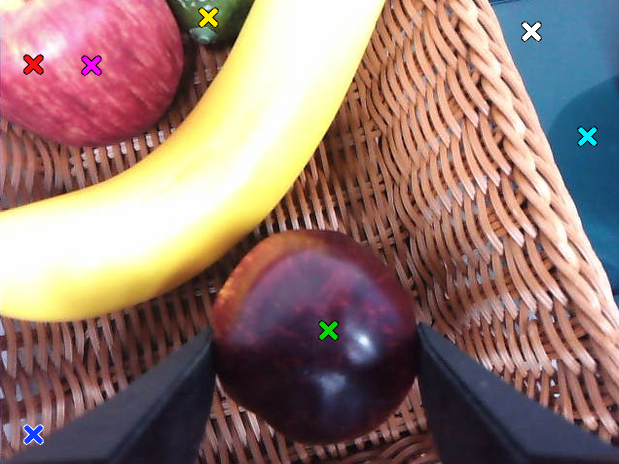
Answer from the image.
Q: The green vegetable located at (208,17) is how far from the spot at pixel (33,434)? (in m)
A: 0.150
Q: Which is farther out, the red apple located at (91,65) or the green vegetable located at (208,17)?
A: green vegetable
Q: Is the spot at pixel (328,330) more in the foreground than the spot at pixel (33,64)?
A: Yep
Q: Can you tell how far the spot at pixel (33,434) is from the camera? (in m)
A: 0.139
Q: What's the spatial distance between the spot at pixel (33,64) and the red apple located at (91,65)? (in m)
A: 0.015
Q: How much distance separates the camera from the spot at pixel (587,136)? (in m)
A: 0.194
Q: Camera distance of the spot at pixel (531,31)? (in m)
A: 0.205
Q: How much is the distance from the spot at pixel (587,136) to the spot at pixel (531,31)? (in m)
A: 0.056
